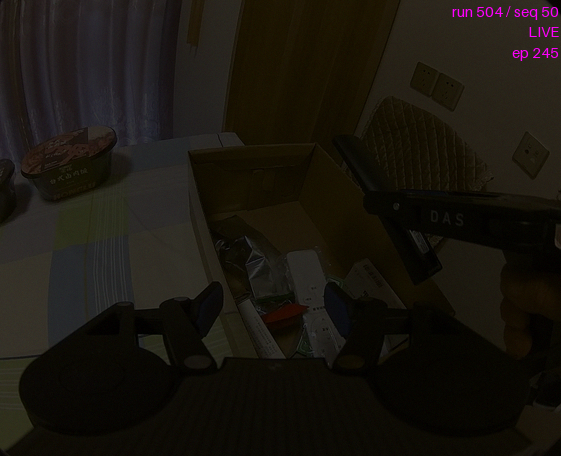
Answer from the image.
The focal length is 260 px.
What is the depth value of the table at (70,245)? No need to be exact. 319 mm
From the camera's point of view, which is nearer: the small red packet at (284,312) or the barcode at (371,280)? The small red packet
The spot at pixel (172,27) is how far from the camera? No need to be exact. 934 mm
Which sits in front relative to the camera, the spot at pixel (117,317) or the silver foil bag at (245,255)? The spot at pixel (117,317)
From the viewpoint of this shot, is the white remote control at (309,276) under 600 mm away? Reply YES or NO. YES
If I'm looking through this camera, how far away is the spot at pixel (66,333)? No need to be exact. 234 mm
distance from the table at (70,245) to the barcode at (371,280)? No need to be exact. 448 mm
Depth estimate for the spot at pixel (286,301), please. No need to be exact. 279 mm
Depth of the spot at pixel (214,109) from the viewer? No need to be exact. 673 mm
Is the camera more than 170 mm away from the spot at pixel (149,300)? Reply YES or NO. YES
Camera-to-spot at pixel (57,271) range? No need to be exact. 283 mm
